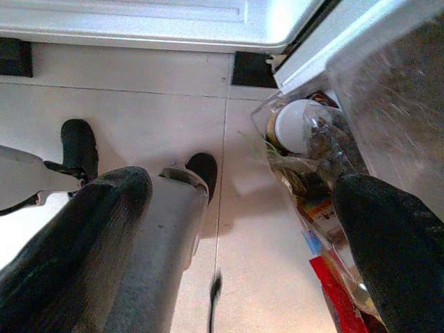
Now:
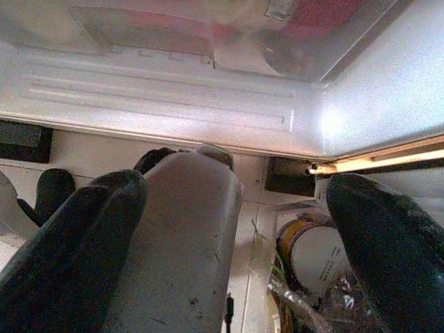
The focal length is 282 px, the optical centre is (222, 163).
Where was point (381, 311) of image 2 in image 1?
on the gripper
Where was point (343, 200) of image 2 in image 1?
on the gripper
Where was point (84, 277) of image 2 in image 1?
on the gripper
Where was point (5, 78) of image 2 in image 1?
out of view
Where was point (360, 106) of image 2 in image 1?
out of view
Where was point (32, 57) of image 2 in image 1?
out of view
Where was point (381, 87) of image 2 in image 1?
out of view
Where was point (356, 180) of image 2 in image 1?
on the gripper
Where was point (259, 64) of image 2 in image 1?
out of view
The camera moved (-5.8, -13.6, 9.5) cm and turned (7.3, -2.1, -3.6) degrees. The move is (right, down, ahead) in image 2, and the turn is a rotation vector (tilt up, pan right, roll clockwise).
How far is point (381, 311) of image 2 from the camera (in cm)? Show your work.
Same point in image 1: it moves with the camera, so can't triangulate
Estimated depth ≈ 7.1 cm
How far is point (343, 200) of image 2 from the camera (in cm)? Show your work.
Same point in image 1: it moves with the camera, so can't triangulate
Estimated depth ≈ 9.2 cm
